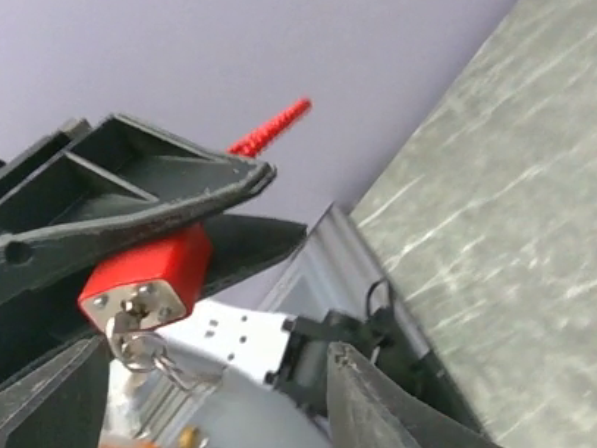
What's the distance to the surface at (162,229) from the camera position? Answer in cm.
18.6 cm

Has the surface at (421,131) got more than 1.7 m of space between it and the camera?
no

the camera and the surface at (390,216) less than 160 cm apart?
yes

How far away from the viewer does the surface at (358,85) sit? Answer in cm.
75.4 cm

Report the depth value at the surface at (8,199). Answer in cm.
20.5 cm

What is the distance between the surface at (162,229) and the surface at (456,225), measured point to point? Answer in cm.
51.1 cm

